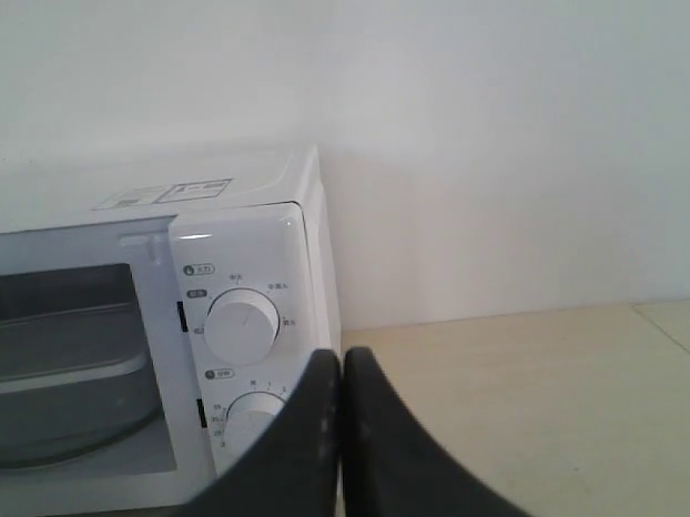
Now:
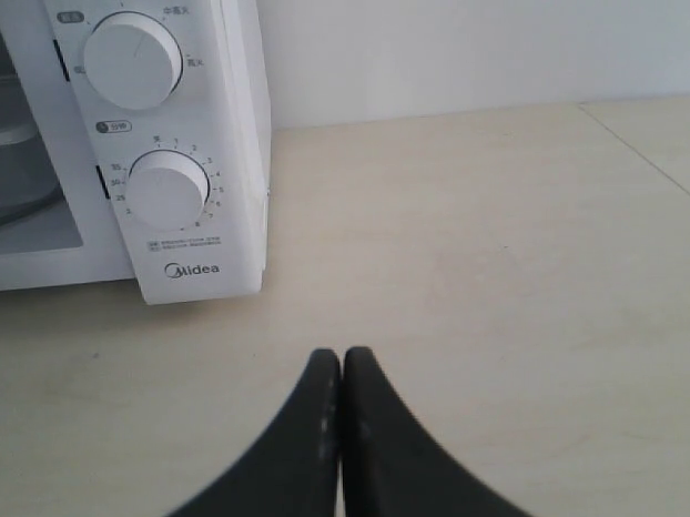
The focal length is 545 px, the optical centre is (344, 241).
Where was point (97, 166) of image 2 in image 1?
[198, 400]
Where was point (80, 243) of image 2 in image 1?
[174, 467]
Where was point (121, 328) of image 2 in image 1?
out of view
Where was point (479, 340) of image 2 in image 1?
out of view
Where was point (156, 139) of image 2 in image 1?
[253, 383]
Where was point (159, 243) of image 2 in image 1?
hidden
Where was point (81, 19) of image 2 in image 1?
[204, 294]
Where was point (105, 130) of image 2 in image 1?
[213, 377]
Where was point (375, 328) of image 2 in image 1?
out of view
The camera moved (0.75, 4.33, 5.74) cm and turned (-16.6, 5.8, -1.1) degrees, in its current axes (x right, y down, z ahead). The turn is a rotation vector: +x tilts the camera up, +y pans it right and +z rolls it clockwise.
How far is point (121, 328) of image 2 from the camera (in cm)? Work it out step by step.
Match in image 1: out of view, so can't triangulate
Depth by eye ~ 39.0 cm
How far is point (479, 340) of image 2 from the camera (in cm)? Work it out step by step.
Match in image 1: out of view, so can't triangulate
Depth by eye ~ 36.2 cm
